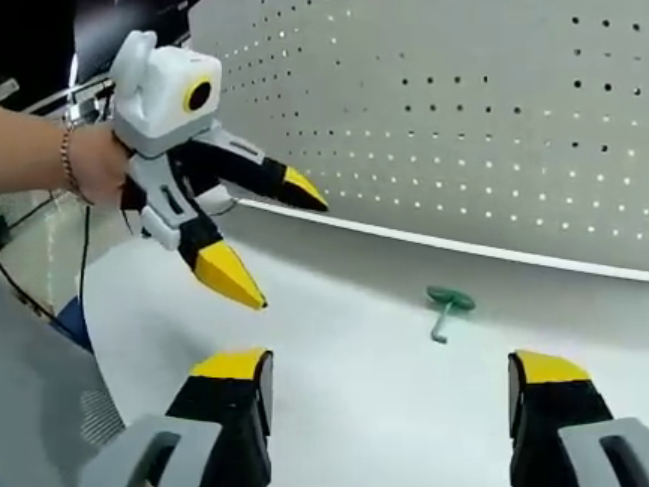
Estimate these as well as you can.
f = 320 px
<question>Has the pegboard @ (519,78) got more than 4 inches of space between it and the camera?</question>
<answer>yes</answer>
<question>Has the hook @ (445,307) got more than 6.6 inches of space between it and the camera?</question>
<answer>yes</answer>
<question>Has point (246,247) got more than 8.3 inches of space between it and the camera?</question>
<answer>yes</answer>
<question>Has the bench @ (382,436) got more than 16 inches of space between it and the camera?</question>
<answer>no</answer>
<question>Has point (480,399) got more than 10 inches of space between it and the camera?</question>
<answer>no</answer>
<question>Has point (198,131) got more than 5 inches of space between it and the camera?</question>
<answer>yes</answer>
